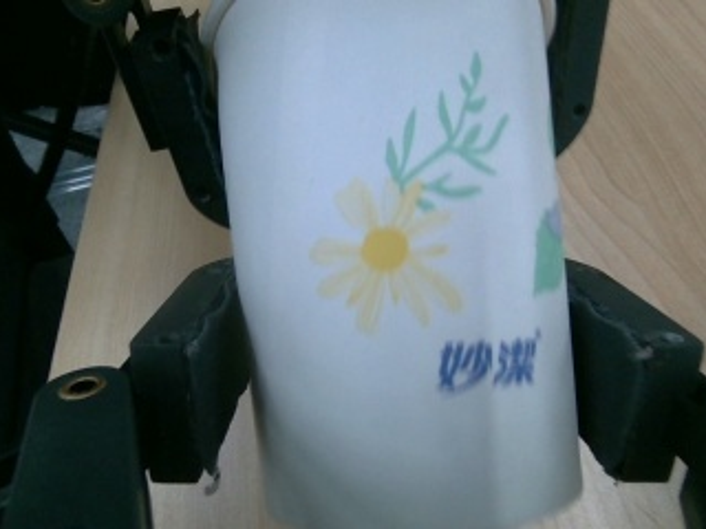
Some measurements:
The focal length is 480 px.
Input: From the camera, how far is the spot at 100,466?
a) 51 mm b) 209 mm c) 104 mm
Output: a
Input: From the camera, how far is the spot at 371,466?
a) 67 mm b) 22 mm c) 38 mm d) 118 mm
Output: a
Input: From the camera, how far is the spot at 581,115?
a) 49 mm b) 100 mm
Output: b
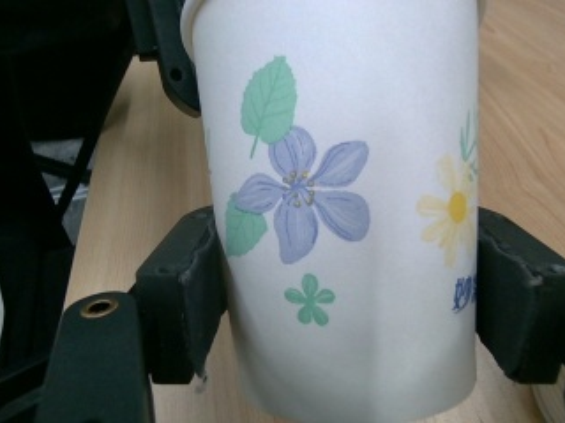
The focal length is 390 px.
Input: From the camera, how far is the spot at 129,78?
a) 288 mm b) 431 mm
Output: b
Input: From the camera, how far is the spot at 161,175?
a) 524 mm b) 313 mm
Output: b
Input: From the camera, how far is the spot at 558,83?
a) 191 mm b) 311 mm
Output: b
